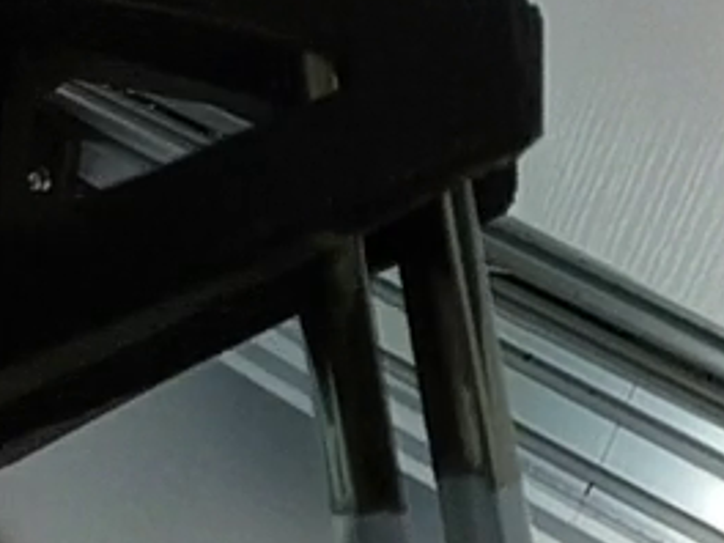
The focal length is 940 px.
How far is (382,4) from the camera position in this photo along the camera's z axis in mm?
74

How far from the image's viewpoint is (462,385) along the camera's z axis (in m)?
0.088

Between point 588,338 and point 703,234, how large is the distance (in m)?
0.060

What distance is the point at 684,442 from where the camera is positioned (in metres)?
0.329

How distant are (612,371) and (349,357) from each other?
0.272 metres

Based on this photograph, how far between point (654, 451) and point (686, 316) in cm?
5.2

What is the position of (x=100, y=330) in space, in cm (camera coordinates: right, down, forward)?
(-1.9, 0.4, 6.8)

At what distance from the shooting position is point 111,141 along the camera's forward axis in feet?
1.514

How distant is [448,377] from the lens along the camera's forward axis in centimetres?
8.8

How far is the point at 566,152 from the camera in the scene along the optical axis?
0.341 m

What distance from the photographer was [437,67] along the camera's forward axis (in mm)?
74

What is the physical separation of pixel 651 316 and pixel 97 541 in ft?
1.250

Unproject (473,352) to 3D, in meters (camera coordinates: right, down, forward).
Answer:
(0.010, 0.008, 0.088)

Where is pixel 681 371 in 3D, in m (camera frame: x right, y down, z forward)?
(0.117, 0.037, 0.331)

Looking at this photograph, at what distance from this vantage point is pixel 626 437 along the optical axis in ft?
1.119

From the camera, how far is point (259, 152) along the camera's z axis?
0.233 ft
